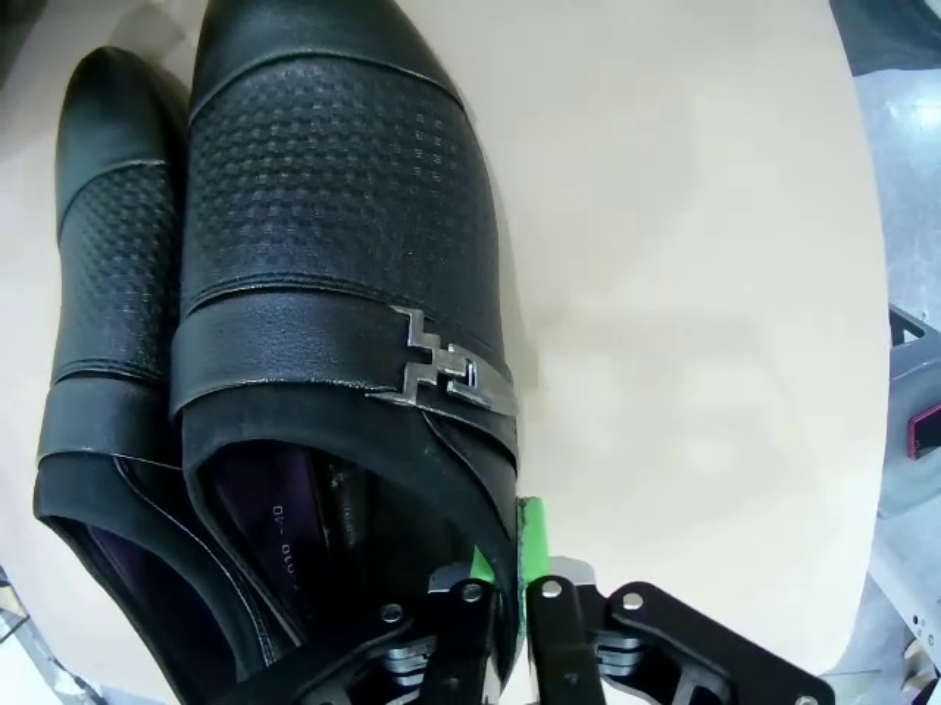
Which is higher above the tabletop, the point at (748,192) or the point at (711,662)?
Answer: the point at (711,662)
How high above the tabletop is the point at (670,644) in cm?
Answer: about 11.5 centimeters
